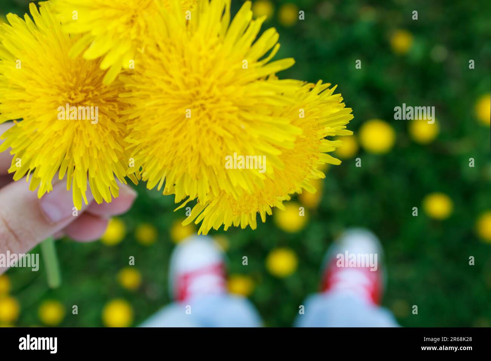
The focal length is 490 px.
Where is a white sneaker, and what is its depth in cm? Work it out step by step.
Position in the image: (355, 266)
Endpoints: (352, 228), (357, 296)
Apparent size = √((357 - 352)² + (296 - 228)²) = 68 px
Physical size ≈ 11.0 cm
Depth = focal length · physical size / apparent size = 490 · 11.0 / 68 = 79.3 cm
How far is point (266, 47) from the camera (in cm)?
30.7
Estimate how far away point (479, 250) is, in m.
0.789
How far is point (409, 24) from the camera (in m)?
0.782
